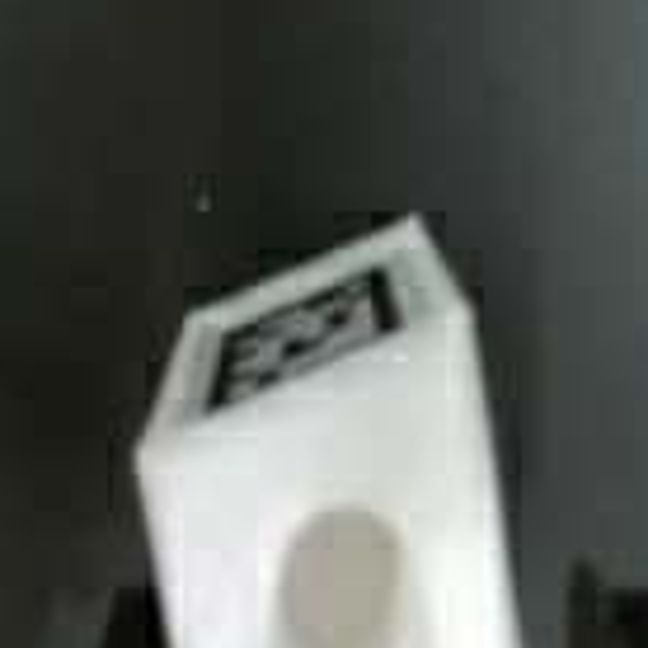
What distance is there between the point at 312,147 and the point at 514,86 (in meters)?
0.026

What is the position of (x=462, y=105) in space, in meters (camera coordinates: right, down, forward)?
(0.018, -0.016, 0.093)

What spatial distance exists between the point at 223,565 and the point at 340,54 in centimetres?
4.0

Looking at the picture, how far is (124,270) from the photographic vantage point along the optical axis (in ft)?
0.313

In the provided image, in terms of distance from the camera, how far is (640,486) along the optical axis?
3.94 inches

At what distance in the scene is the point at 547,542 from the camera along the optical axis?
101mm

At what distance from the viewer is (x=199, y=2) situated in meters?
0.091

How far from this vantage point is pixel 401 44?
92 millimetres

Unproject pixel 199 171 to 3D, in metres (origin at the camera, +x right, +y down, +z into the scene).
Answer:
(-0.016, -0.011, 0.094)

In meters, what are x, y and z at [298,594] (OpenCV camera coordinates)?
(-0.002, 0.014, 0.072)

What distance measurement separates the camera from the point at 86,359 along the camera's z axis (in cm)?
9.7

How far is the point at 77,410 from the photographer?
0.320 ft

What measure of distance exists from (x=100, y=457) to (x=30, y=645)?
0.018 metres

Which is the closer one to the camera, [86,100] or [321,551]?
[321,551]

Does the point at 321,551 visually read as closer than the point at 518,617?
Yes

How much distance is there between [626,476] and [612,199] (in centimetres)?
2.1

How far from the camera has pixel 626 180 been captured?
9.5 cm

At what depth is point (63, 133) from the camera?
0.093 m
